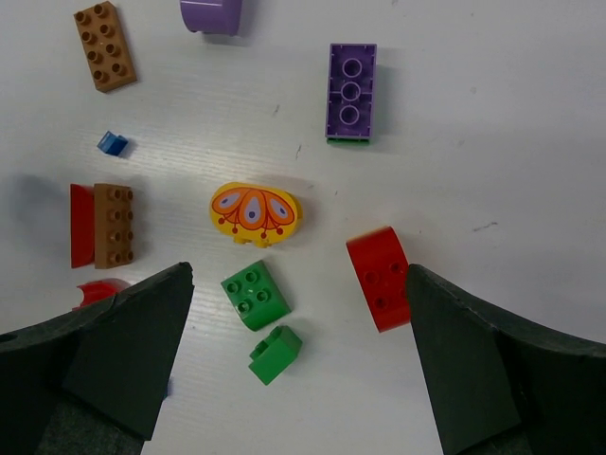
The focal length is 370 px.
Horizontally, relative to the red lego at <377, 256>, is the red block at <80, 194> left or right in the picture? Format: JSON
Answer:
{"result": "left"}
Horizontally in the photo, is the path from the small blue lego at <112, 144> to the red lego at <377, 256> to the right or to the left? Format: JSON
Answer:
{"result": "right"}
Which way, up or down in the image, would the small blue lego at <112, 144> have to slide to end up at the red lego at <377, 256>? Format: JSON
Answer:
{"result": "down"}
